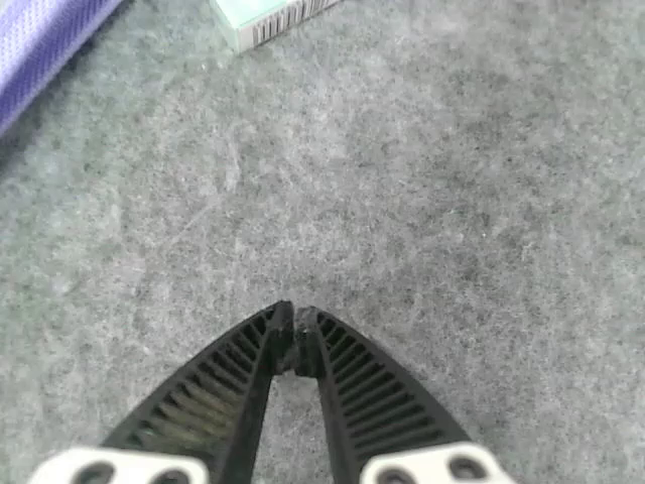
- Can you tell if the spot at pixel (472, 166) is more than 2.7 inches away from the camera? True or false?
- True
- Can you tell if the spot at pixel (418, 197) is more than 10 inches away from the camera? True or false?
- False
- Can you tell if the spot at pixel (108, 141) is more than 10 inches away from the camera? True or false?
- False
